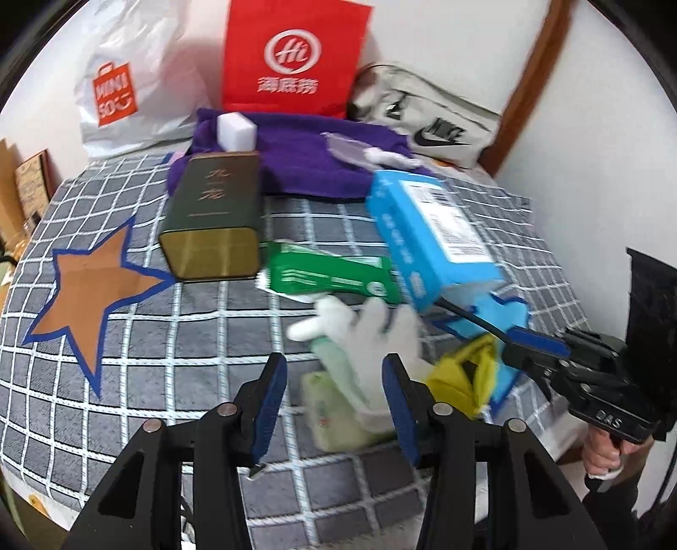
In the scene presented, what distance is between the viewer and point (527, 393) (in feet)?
0.686

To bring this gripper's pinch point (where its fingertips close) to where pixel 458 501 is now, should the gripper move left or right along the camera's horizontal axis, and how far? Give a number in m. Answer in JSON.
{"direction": "right", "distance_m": 0.029}

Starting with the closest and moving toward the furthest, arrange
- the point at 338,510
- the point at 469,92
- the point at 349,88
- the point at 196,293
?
the point at 338,510, the point at 196,293, the point at 349,88, the point at 469,92

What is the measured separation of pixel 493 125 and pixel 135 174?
71.5 centimetres

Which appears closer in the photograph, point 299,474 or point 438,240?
point 299,474

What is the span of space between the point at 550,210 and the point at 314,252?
2.127 feet

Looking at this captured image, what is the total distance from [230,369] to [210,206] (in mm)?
121

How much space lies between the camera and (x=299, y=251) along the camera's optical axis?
223 mm

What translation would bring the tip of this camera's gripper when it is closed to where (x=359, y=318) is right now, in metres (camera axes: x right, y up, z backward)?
(0.018, 0.017, -0.061)

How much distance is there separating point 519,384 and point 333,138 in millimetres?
438

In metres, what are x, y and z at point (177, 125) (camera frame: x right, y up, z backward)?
(-0.250, 0.270, -0.293)

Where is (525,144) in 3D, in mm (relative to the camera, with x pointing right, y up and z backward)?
(541, 424, -492)

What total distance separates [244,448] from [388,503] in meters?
0.143

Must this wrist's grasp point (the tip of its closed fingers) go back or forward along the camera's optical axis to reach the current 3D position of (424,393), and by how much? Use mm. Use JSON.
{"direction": "back", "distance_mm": 46}

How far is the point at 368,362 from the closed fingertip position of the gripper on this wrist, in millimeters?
37

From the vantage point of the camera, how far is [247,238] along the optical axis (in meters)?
0.178

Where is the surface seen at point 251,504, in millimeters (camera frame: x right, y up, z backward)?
(-53, -137, -121)

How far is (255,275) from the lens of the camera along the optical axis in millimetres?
218

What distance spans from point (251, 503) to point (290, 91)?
526 mm

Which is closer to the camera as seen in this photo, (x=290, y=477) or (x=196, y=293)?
(x=290, y=477)

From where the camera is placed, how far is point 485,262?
0.715 ft

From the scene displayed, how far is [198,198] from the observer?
17.5 centimetres

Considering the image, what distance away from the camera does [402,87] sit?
357 mm

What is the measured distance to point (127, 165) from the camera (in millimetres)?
268

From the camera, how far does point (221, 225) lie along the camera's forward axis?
0.165 m

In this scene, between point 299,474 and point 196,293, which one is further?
point 196,293

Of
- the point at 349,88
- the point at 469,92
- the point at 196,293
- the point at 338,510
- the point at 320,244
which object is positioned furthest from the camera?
the point at 469,92
